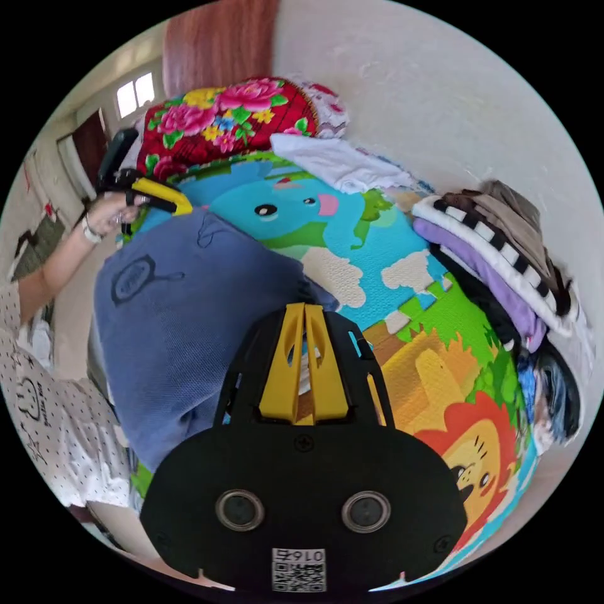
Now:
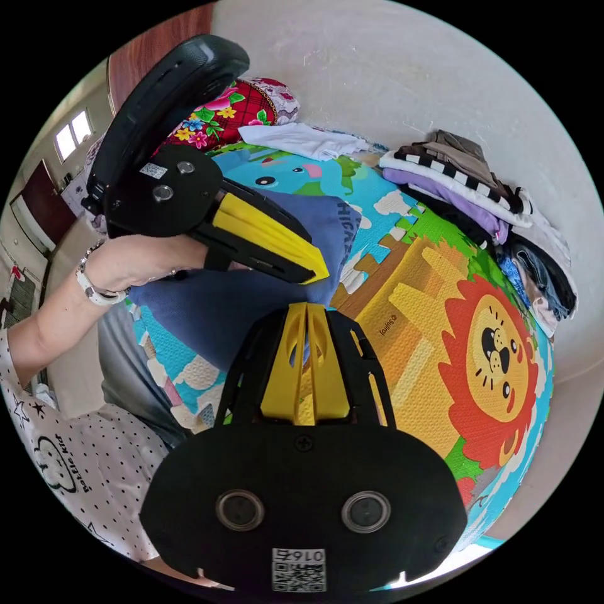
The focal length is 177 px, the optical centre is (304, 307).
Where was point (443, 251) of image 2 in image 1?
[450, 356]
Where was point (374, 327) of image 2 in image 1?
hidden
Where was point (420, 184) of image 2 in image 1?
[456, 249]
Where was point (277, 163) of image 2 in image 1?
[293, 186]
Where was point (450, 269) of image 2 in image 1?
[447, 386]
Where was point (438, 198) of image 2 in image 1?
[473, 274]
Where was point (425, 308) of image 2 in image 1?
hidden
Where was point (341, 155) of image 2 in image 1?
[372, 189]
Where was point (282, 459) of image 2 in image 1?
on the gripper
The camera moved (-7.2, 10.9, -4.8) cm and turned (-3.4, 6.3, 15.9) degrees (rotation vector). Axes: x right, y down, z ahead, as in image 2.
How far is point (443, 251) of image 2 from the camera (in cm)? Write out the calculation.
Same point in image 1: (450, 356)
Lens distortion: too large to triangulate
Depth ≈ 27.0 cm
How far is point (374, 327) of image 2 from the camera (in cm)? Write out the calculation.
Same point in image 1: hidden, so can't triangulate
Depth ≈ 20.3 cm
